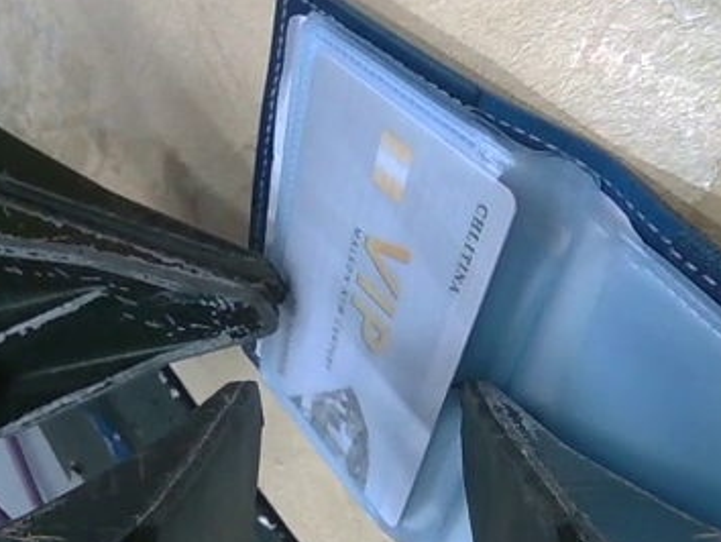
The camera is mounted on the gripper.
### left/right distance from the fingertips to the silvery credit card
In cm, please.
Just about 0.6 centimetres right.

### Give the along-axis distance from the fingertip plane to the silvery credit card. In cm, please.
2.2 centimetres forward.

